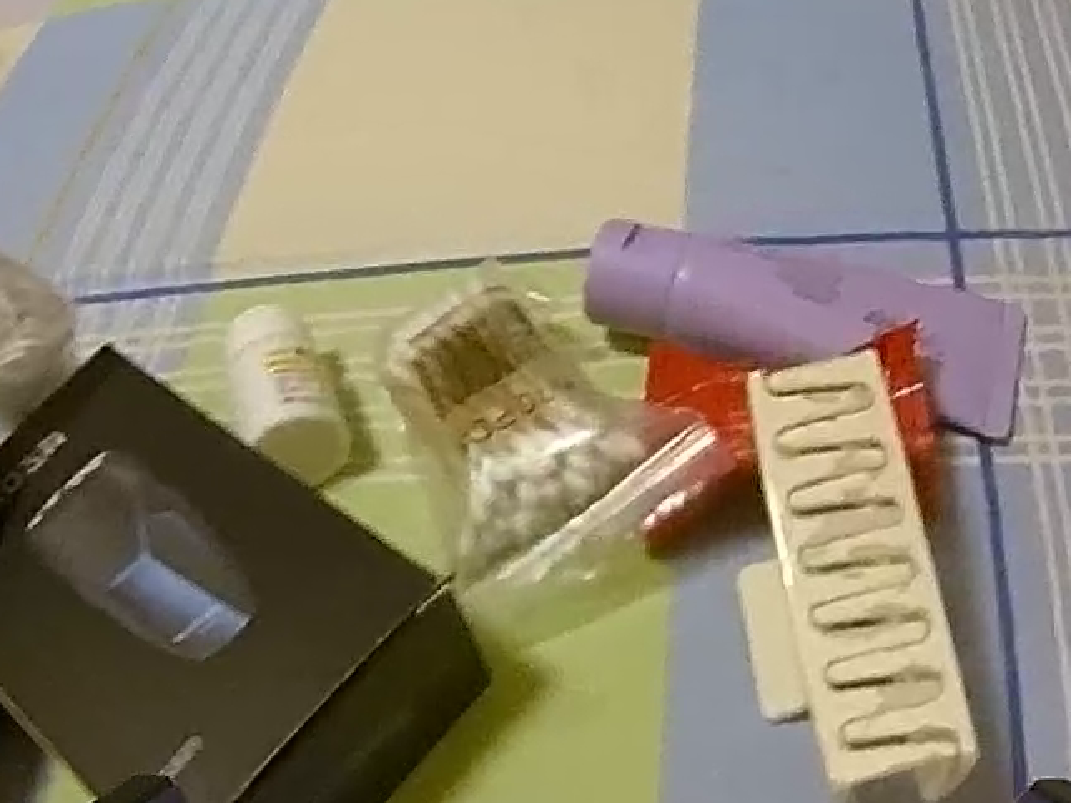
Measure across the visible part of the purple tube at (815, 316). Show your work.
Actual size ≈ 11.2 cm
Endpoints: (590, 251), (1018, 376)
Size in the image = √((1018 - 590)² + (376 - 251)²) = 446 px
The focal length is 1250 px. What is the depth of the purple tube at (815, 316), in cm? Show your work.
Distance = focal length × actual size / size in the image = 1250 × 11.2 / 446 = 31.4 cm
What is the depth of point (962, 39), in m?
0.378
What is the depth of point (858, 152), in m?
0.354
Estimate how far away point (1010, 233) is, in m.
0.328
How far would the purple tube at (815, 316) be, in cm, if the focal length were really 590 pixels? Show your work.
Distance = focal length × actual size / size in the image = 590 × 11.2 / 446 = 14.8 cm
